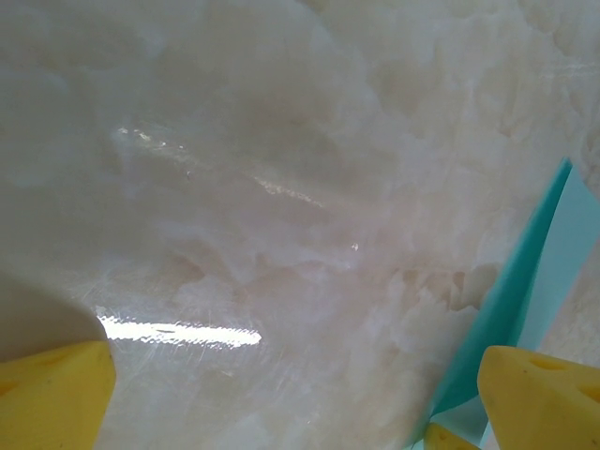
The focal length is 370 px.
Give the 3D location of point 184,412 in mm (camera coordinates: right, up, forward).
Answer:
(-35, -58, 116)

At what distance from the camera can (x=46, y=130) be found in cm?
7.5

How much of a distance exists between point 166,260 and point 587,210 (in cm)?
25.8

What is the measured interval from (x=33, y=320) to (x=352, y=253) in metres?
0.095

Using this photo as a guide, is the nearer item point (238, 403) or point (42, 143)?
point (42, 143)

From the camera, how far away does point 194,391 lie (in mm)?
116

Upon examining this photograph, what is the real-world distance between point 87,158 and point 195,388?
7.6 cm

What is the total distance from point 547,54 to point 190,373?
19.0 cm

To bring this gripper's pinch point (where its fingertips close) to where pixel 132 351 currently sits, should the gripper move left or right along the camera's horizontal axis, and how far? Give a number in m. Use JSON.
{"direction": "left", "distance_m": 0.045}

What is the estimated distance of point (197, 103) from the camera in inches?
3.51

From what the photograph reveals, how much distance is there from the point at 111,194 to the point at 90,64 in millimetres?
28

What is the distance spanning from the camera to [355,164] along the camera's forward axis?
0.121 meters

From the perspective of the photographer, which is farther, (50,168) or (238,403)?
(238,403)

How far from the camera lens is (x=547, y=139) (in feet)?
0.588

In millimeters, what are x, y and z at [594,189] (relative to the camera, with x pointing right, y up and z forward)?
(188, 24, 227)

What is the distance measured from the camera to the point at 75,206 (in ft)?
0.270

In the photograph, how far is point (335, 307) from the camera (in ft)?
0.451

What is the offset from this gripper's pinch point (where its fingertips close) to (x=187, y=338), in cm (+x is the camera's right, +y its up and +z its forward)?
(-3.2, 0.2, 1.5)

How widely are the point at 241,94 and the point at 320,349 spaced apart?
0.313 feet

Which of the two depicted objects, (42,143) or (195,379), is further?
(195,379)

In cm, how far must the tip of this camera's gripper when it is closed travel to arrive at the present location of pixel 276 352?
3.7

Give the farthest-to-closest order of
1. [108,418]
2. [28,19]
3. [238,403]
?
[238,403], [108,418], [28,19]

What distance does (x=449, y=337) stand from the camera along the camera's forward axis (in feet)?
0.621

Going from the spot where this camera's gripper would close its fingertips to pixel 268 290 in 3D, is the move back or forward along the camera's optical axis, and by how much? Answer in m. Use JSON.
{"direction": "forward", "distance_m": 0.025}

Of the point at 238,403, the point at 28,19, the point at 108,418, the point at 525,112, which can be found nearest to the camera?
the point at 28,19

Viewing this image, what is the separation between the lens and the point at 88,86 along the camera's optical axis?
0.077 metres

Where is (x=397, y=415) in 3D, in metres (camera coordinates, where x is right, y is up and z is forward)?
(0.053, -0.096, 0.187)
